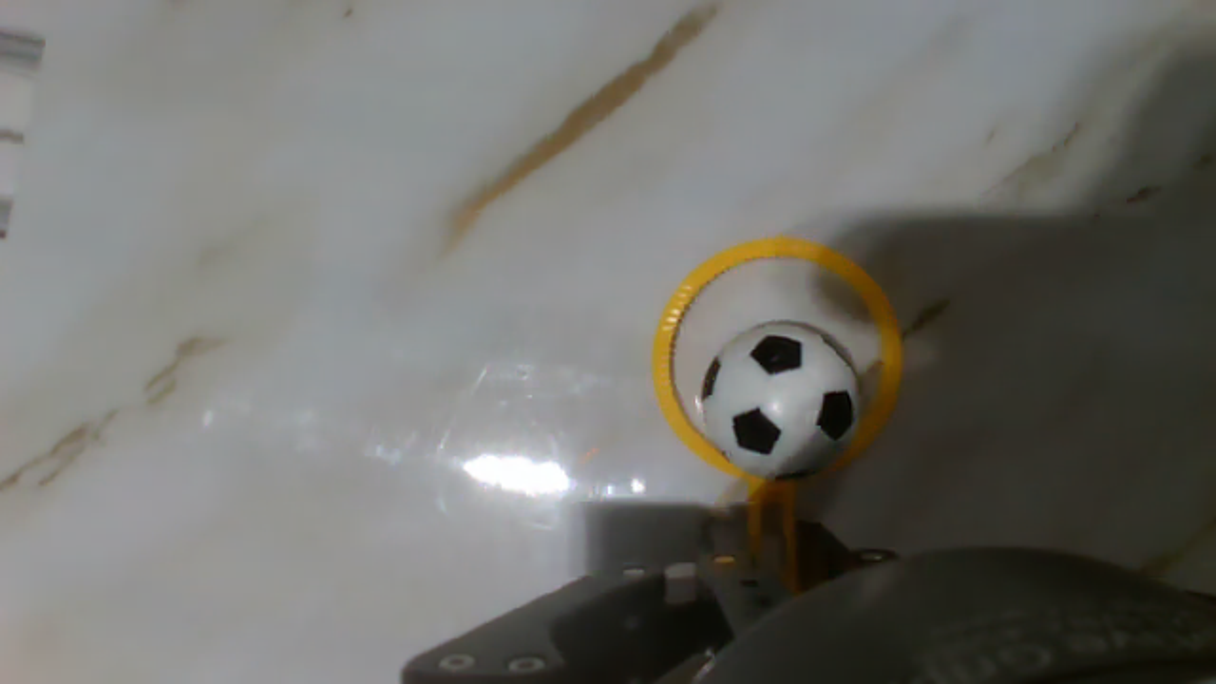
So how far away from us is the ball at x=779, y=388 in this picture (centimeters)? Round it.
21 cm.

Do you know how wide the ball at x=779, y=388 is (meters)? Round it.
0.04 m.

